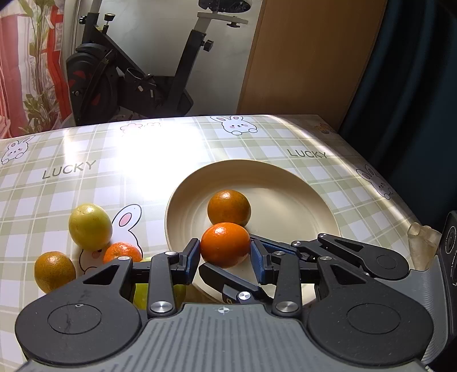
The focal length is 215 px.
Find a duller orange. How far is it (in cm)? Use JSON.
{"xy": [228, 207], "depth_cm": 19.9}
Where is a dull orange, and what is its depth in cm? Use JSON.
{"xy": [54, 269], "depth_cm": 12.6}
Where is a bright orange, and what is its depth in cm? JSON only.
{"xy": [225, 247], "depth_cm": 13.7}
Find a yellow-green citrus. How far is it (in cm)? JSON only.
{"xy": [90, 226], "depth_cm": 16.3}
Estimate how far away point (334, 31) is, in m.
0.359
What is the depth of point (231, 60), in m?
1.000
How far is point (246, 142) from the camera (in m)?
0.357
